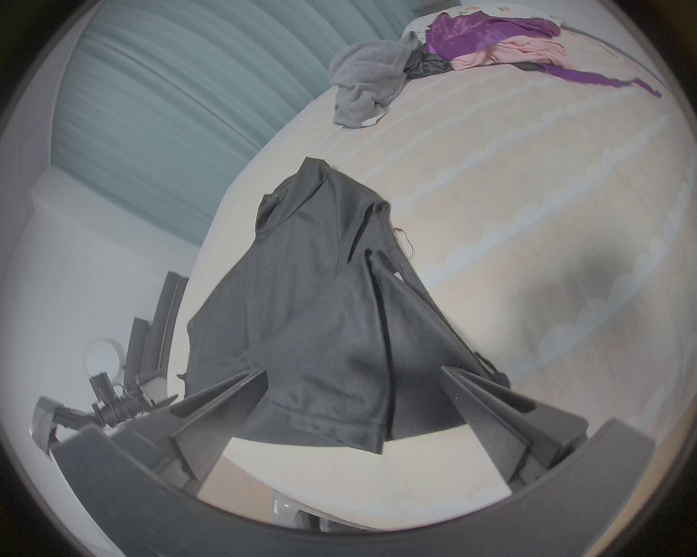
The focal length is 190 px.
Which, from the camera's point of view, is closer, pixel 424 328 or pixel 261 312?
pixel 424 328

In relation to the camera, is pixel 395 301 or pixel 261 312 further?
pixel 261 312

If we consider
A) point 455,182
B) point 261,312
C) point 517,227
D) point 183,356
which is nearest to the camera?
point 517,227

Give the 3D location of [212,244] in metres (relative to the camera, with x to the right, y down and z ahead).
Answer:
(-0.546, -0.137, 0.654)

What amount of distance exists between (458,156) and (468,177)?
0.033 m

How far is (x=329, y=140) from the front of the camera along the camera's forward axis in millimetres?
331

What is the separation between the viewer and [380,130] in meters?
0.238

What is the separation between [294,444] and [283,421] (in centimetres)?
2.3

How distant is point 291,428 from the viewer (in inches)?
5.25

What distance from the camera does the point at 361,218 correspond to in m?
0.173

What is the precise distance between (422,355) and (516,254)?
88 millimetres

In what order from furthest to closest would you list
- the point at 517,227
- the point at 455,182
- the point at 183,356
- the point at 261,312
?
the point at 183,356 > the point at 261,312 > the point at 455,182 > the point at 517,227

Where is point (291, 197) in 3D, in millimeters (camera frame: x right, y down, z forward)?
(-80, -114, 247)

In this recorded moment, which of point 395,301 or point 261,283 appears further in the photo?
point 261,283

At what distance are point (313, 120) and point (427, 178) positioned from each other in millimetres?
588

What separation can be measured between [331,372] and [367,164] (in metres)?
0.238

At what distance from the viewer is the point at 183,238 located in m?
1.886

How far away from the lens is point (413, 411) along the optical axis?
0.311 ft

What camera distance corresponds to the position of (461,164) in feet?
0.457

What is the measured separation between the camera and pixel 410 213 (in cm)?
15.5

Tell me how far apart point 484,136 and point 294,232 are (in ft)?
0.798

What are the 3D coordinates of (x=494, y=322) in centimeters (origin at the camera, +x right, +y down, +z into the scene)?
(8.6, 2.6, 9.1)

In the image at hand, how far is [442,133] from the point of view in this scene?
16.5 cm
